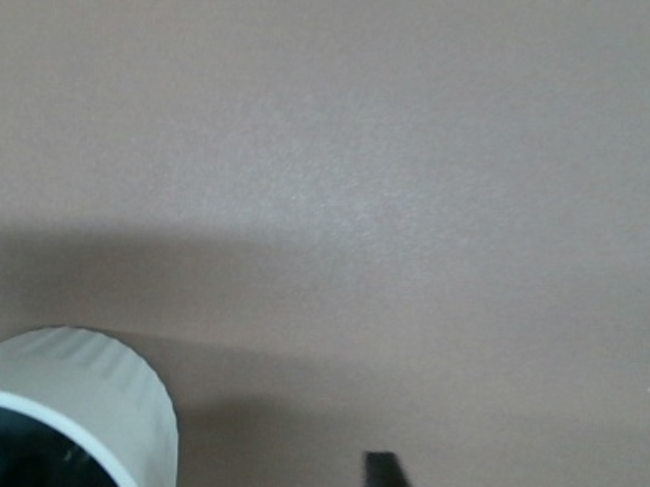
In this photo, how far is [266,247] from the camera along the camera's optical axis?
0.219 meters

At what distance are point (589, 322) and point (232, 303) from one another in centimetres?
12.7

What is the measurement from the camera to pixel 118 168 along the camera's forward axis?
0.689 feet

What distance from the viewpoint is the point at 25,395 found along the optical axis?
12.9 centimetres

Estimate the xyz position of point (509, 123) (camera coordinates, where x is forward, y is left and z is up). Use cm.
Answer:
(23.3, -6.4, 4.2)

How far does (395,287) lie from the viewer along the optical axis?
22.8 cm

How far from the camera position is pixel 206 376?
0.217 m

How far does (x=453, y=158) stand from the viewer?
0.753 feet

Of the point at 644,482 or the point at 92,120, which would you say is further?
the point at 644,482

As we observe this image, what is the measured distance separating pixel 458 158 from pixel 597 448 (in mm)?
116

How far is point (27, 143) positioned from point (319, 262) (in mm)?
107

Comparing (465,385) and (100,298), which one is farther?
(465,385)

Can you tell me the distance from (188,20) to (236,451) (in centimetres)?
14.9

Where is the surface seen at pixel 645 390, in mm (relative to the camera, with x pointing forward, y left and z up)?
(244, -114, -53)

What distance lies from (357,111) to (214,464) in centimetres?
13.1

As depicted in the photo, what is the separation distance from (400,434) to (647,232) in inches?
4.48

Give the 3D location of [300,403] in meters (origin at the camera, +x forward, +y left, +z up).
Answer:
(0.223, 0.009, -0.055)

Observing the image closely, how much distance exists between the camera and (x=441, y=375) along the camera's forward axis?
0.759 feet

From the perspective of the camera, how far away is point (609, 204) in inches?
9.44

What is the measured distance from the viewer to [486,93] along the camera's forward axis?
23.1 cm

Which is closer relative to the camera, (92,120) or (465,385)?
(92,120)
